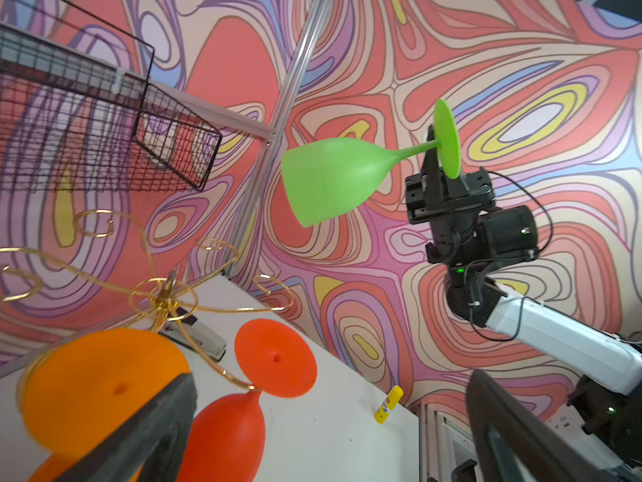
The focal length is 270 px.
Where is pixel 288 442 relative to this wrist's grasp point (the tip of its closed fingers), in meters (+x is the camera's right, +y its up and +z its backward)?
(-0.063, -0.313, -0.432)

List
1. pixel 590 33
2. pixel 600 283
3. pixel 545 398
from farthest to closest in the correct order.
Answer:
pixel 545 398, pixel 600 283, pixel 590 33

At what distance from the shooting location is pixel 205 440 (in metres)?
0.235

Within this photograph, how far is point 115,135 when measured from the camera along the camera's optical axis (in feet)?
1.468

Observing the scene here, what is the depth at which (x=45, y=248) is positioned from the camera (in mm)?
434

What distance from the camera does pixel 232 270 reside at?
0.945 meters

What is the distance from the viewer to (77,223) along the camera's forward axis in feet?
1.501

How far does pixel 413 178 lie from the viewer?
0.371 metres

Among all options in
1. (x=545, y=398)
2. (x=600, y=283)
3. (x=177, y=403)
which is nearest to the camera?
(x=177, y=403)

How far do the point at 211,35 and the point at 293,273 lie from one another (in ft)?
1.949

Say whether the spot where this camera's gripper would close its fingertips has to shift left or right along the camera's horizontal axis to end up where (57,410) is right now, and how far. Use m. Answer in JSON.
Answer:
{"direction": "left", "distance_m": 0.129}

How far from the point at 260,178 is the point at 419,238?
49.4 cm

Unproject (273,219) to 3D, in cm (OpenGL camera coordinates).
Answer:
(-15.1, 6.3, -85.6)

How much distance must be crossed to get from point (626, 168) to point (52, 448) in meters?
0.894

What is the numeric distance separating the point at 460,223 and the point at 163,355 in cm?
34.5

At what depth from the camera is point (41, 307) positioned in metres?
0.469

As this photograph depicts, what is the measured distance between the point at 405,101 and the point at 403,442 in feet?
2.528

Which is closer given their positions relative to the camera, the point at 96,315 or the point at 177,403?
the point at 177,403

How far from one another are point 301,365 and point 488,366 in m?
0.691

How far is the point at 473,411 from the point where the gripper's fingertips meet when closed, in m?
0.053

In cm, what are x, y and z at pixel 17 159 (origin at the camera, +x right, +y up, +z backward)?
(-39.6, 10.0, -35.5)

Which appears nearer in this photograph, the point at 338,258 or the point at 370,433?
the point at 370,433

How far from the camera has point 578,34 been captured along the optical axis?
528 millimetres

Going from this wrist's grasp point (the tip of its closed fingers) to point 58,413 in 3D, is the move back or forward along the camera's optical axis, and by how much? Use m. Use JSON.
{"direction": "forward", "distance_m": 0.039}

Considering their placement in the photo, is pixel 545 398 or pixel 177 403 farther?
pixel 545 398

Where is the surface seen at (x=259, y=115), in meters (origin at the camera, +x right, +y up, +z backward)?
(-0.165, 0.315, -0.720)

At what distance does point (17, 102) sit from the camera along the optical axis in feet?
1.087
